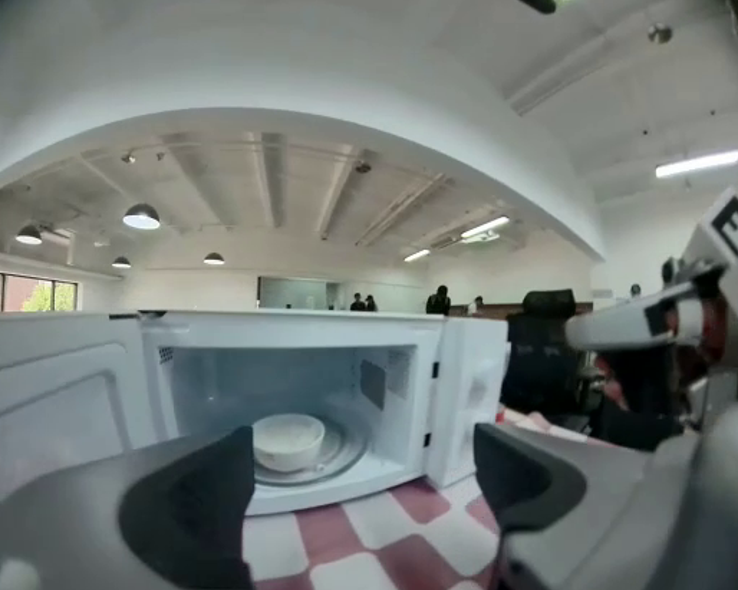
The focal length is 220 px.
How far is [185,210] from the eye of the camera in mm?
3898

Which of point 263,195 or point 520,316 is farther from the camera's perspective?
point 263,195

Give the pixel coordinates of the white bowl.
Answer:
[287,439]

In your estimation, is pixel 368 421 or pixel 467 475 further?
pixel 368 421

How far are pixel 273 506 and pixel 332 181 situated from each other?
460.6cm

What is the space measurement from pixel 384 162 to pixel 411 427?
11.448 ft

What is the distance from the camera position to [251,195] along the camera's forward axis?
411.3 centimetres

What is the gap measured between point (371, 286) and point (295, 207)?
9.077ft

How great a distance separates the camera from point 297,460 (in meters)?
0.224

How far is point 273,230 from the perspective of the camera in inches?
212.49

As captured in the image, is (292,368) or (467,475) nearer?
(467,475)

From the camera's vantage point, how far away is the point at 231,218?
15.830 feet

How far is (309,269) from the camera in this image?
5.617 meters

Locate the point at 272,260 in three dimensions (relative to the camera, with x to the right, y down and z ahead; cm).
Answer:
(-248.0, -92.6, 530.5)

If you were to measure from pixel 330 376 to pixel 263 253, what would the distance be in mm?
5582

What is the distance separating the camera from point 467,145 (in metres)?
1.505

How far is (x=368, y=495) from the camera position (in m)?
0.231

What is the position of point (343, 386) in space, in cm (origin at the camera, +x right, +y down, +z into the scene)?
(-5.9, 21.8, 48.3)
